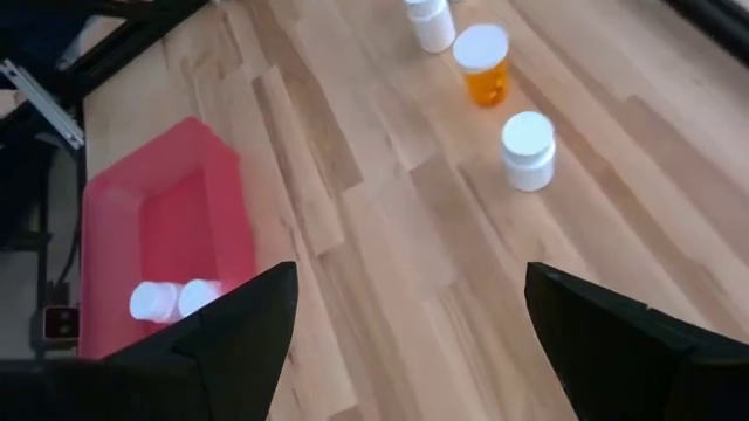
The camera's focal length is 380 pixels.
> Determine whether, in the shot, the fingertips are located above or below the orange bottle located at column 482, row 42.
The fingertips appear below the orange bottle located at column 482, row 42 in the shot.
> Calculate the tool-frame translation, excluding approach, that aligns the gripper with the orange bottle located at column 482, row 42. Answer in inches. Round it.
Go 3 inches to the right and 3 inches up.
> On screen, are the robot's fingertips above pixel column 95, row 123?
No.
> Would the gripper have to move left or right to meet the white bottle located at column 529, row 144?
right
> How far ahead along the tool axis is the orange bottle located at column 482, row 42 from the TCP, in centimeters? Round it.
About 25 centimeters, forward only.
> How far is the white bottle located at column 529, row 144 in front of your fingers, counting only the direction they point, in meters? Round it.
The white bottle located at column 529, row 144: 0.17 meters.
